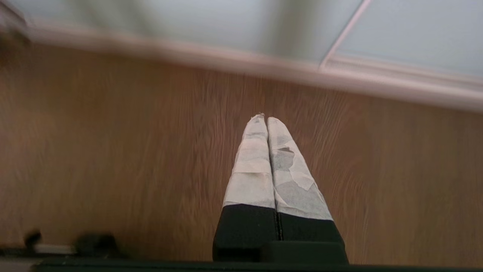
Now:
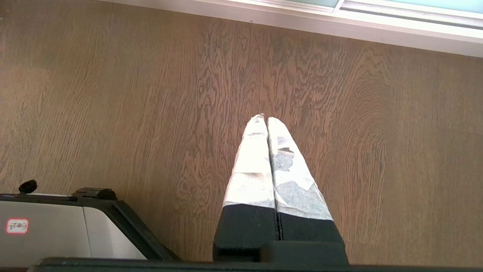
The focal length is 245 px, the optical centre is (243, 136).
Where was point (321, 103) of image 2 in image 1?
[309, 147]
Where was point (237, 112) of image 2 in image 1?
[231, 157]
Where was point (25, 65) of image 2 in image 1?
[31, 110]
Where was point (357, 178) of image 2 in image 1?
[343, 220]
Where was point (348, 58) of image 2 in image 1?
[333, 107]
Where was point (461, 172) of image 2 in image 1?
[438, 213]
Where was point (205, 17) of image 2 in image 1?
[202, 67]
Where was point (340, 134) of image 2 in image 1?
[327, 178]
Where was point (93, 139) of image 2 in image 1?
[93, 182]
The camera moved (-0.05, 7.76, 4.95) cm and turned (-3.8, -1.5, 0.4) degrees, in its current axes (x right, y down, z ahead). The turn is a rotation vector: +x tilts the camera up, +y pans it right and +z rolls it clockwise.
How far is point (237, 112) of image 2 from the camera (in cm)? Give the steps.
In image 1: (231, 157)
Lens distortion: small
Corrected for the turn = (231, 157) rotated by (3.8, 1.5, -0.4) degrees = (238, 141)
Shift in y = 141 - 112 = 29 px
Pixels from centre = 141 - 136 = 5 px
Depth = (focal length * move down - pixels from centre * move ahead) / shift = (245 * 7.76 - 5 * 4.95) / 29 = (1901.2 - 24.75) / 29 = 1876.45 / 29 = 64.7 cm
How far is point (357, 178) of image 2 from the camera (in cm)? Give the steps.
In image 1: (343, 220)
Lens distortion: small
Corrected for the turn = (343, 220) rotated by (3.8, 1.5, -0.4) degrees = (349, 202)
Shift in y = 202 - 178 = 24 px
Pixels from centre = 202 - 136 = 66 px
Depth = (focal length * move down - pixels from centre * move ahead) / shift = (245 * 7.76 - 66 * 4.95) / 24 = (1901.2 - 326.7) / 24 = 1574.5 / 24 = 65.6 cm
